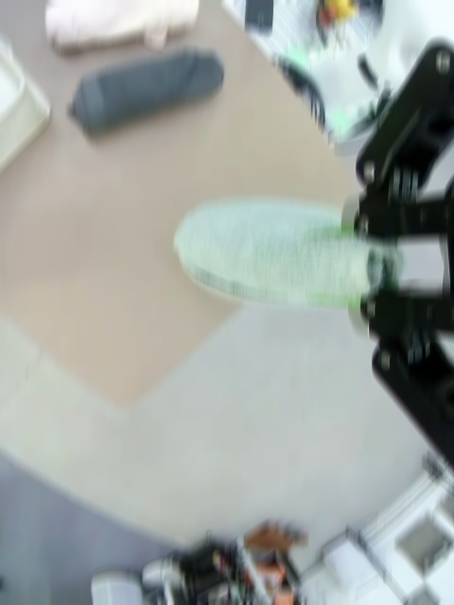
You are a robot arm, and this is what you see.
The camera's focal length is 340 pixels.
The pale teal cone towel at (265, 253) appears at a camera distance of 0.15 m.
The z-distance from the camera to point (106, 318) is 0.51 m.
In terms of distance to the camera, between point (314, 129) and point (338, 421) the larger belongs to point (338, 421).
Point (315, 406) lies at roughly 1.92 m from the camera.
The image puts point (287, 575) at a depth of 2.12 m.
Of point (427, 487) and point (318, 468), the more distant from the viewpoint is point (427, 487).
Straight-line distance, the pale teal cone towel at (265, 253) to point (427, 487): 3.77 m.
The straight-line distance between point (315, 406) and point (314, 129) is 1.70 m.
